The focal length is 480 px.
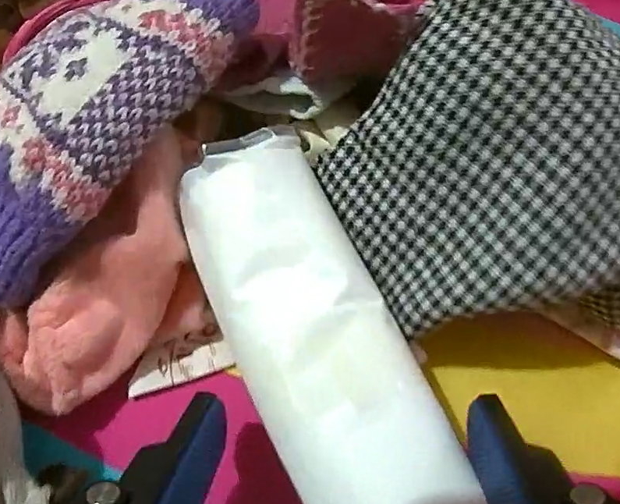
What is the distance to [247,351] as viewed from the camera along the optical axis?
118 mm

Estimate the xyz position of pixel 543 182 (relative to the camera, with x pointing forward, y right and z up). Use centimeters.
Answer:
(10.9, 5.8, 1.8)

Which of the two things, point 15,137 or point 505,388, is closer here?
point 15,137

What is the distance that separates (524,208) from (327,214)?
50mm

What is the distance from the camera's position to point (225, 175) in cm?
12.5

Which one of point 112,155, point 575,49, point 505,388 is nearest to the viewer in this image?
point 575,49

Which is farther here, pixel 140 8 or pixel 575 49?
pixel 140 8

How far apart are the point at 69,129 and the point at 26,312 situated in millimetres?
59

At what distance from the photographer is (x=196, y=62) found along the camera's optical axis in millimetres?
124

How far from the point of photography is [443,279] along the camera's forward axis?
0.403 ft

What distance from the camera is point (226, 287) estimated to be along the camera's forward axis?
0.396 ft

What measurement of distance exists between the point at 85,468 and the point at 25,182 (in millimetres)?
86

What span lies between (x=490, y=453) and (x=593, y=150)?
0.253 ft

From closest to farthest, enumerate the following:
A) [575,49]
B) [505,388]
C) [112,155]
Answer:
[575,49] < [112,155] < [505,388]

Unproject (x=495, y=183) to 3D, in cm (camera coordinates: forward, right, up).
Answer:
(11.4, 4.6, 1.8)

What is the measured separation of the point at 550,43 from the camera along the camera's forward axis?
10.1 centimetres

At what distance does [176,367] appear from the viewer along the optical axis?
14.4 centimetres

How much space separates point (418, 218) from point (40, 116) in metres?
0.111

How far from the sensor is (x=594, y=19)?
102 mm

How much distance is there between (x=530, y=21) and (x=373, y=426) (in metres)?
0.106

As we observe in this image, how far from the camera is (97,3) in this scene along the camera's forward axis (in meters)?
0.146

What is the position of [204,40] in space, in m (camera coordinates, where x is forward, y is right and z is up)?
(0.125, -0.030, 0.060)

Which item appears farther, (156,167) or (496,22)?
(156,167)
